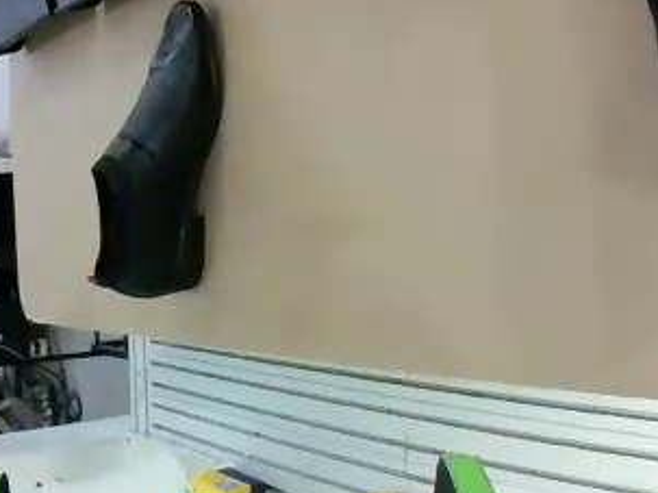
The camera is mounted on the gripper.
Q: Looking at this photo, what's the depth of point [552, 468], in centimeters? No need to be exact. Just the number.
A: 62
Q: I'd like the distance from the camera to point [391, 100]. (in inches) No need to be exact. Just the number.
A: 22
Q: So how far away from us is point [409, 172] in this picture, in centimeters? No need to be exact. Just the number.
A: 55
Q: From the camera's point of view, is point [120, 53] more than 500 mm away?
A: Yes.
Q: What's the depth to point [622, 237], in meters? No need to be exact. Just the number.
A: 0.44
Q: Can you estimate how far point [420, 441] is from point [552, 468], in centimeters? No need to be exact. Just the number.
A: 14
